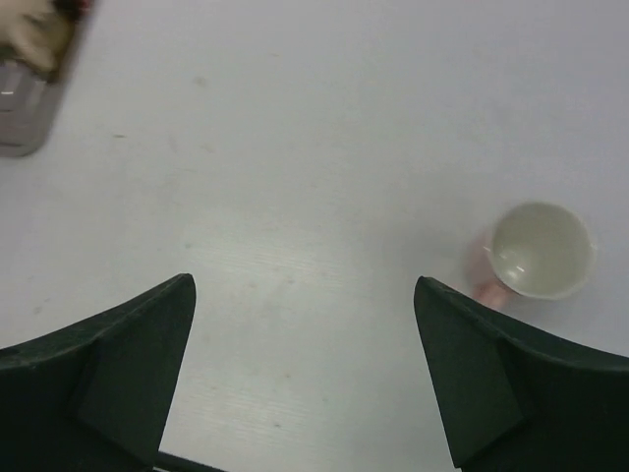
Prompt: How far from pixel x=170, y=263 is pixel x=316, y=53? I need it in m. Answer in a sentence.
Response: The direct distance between pixel x=316, y=53 and pixel x=170, y=263 works out to 0.315 meters.

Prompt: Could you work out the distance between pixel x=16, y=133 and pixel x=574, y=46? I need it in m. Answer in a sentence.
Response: A string stretched from pixel x=16, y=133 to pixel x=574, y=46 would measure 0.712 meters.

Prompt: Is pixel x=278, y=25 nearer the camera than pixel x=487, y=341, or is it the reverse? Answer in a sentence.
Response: Comparing pixel x=278, y=25 with pixel x=487, y=341, the nearer to the camera is pixel x=487, y=341.

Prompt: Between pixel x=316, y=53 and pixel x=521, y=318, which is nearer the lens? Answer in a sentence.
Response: Of pixel x=521, y=318 and pixel x=316, y=53, nearest the camera position is pixel x=521, y=318.

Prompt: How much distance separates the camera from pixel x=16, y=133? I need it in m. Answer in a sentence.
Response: The distance between the camera and pixel x=16, y=133 comes out to 0.508 meters.

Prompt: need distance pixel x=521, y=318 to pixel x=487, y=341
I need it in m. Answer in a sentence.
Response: The segment joining pixel x=521, y=318 and pixel x=487, y=341 has a length of 0.356 meters.

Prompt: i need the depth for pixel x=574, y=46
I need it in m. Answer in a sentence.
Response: The z-distance from the camera to pixel x=574, y=46 is 0.458 meters.

